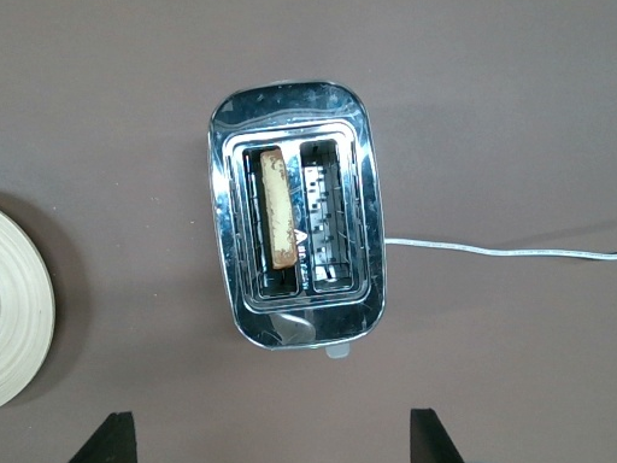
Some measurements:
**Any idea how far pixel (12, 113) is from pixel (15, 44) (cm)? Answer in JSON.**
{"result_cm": 8.7}

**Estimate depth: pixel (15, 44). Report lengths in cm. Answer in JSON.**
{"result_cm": 59.2}

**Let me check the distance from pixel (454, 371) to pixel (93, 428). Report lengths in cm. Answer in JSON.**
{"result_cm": 50.5}

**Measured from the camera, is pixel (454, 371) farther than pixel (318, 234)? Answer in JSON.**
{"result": true}

